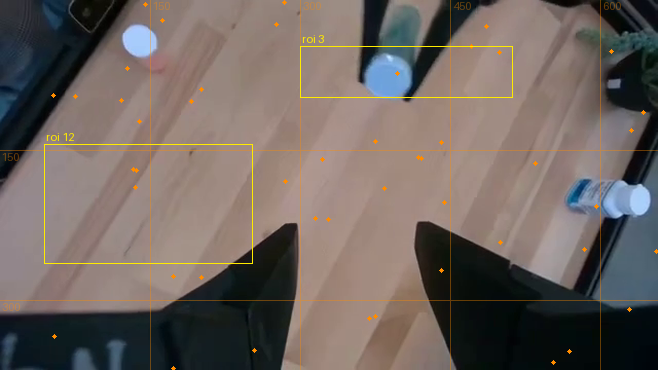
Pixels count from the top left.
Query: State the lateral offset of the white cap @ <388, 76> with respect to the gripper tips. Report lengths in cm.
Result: right by 2.3 cm
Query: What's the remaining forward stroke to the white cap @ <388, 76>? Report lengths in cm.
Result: 10.5 cm
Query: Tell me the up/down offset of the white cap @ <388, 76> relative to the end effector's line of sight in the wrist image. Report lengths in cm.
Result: up by 4.6 cm
